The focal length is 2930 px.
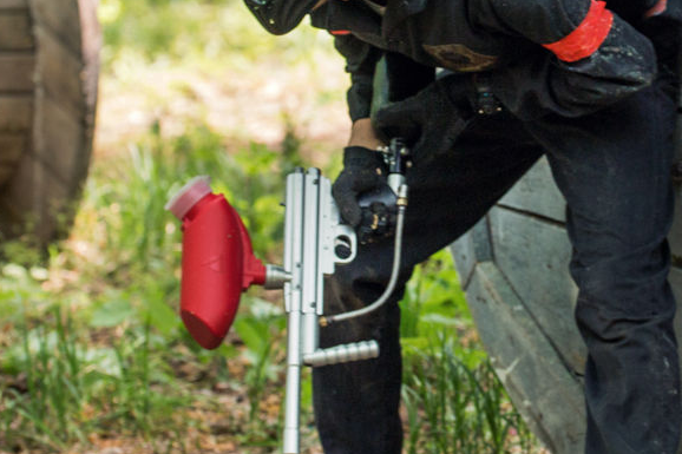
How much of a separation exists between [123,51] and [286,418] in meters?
11.7

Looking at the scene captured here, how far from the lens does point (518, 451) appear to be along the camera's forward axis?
7504 millimetres

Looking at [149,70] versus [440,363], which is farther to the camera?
[149,70]

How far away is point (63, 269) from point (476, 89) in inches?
192

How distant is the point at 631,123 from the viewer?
18.7 ft

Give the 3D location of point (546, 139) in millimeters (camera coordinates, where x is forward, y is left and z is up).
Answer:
(5799, -408, 173)

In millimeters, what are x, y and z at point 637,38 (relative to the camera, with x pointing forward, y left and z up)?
(5428, -551, 350)

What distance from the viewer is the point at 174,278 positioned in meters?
9.72

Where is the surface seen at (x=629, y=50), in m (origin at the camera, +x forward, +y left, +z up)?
(5.35, -0.53, 0.32)

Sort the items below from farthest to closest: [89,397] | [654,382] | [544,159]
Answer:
1. [89,397]
2. [544,159]
3. [654,382]

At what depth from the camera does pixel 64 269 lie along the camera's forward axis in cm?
1047

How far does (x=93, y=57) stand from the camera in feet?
33.1

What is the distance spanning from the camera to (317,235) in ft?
18.7

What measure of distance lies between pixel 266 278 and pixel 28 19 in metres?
5.29

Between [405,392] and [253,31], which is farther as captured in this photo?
[253,31]

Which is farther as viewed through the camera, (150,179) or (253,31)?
(253,31)

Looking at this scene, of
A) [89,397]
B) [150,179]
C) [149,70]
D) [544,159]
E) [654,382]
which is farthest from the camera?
[149,70]

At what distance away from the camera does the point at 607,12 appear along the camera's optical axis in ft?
17.4

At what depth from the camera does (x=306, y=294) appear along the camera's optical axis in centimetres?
564

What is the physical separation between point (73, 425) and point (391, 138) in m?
2.25

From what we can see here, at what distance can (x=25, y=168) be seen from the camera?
1103 cm

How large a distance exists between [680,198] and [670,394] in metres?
0.58

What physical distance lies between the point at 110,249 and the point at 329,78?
536 centimetres
